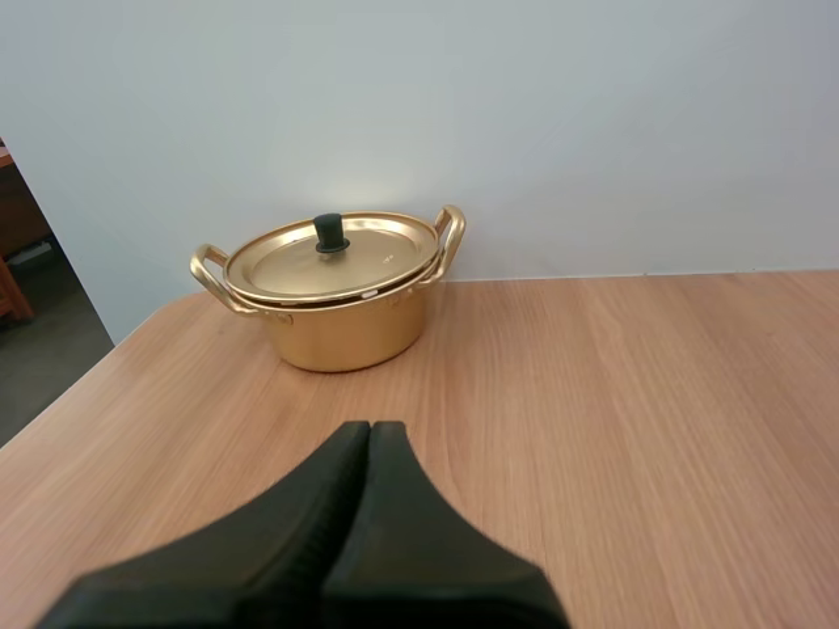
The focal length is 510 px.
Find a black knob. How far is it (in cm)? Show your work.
Pixel: (331, 235)
Edges: (330, 213), (332, 253)
Span in the image = sqrt((332 - 330)^2 + (253 - 213)^2) = 40 px
Real span: about 3.0 cm
Depth = focal length * real span / span in the image = 510 * 3.0 / 40 = 38.2 cm
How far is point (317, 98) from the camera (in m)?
0.429
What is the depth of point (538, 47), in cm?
38.8
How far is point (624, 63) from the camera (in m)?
0.388
